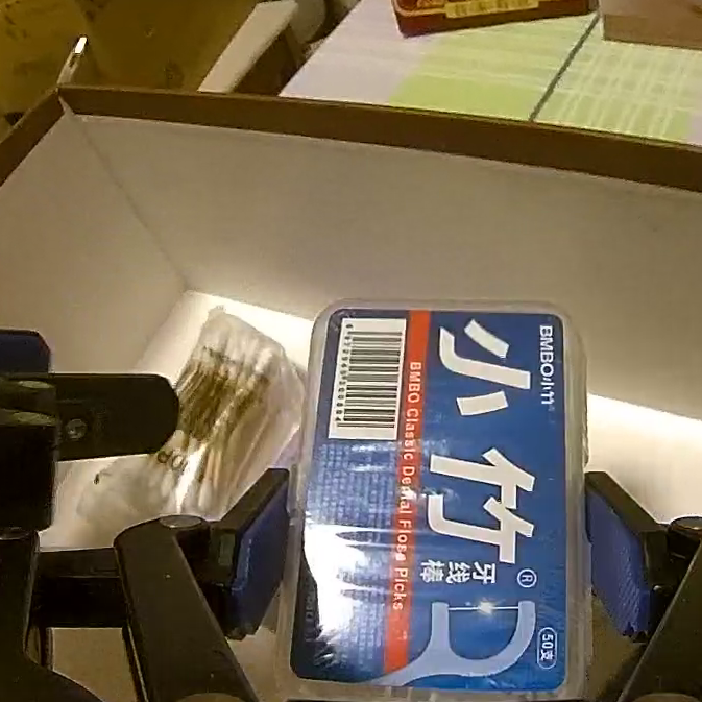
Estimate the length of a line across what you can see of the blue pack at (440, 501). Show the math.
Actual size ≈ 4.8 cm
Edges: (295, 501), (582, 501)
Size in pixels = 582 - 295 = 287 px
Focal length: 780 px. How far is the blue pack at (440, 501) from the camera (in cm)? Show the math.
Depth = focal length * actual size / size in pixels = 780 * 4.8 / 287 = 13.0 cm
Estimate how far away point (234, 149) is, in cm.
22.9
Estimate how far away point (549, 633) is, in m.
0.114
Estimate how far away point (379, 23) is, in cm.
42.9
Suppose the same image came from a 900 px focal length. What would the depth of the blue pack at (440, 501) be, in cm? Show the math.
Depth = focal length * actual size / size in pixels = 900 * 4.8 / 287 = 15.1 cm
